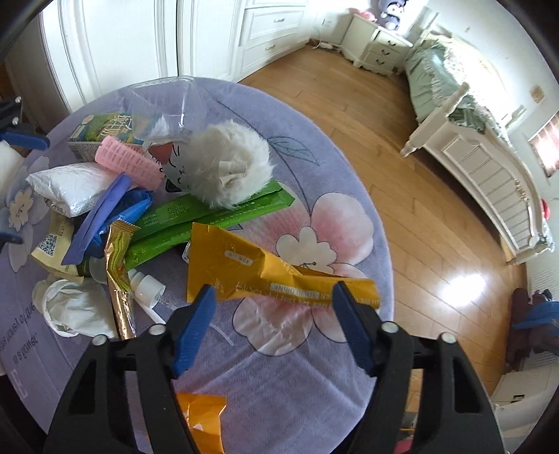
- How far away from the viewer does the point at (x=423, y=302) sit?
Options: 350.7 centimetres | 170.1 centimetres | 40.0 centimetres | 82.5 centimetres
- 82.5 centimetres
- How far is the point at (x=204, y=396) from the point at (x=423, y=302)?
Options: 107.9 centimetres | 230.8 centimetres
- 107.9 centimetres
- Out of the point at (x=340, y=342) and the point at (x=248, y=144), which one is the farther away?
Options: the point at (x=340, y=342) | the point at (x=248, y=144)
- the point at (x=340, y=342)
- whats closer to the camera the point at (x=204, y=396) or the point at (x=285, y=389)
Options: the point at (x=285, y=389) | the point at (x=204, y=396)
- the point at (x=204, y=396)
